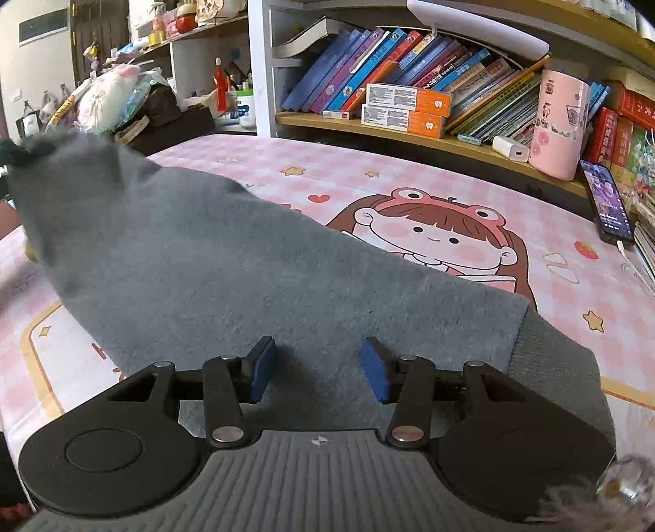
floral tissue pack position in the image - Not found
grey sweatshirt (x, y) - <213, 262>
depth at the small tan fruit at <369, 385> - Not visible
